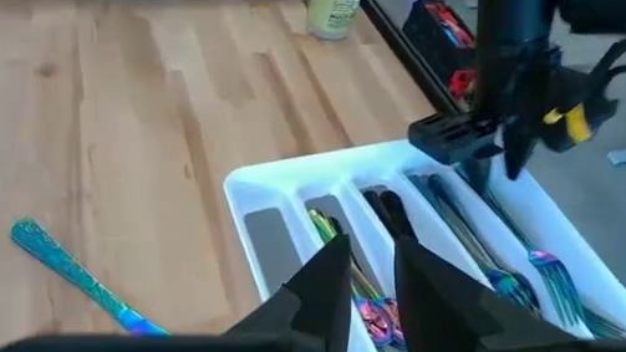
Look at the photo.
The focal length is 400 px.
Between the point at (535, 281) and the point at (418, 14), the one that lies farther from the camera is the point at (418, 14).
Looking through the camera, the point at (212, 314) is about 31.5 centimeters away.
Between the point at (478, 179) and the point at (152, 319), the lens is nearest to the point at (152, 319).
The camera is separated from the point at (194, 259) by 34.0 centimeters.
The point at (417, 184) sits 42.7 centimeters from the camera.
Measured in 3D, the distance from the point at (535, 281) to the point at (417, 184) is 14.6 centimeters.
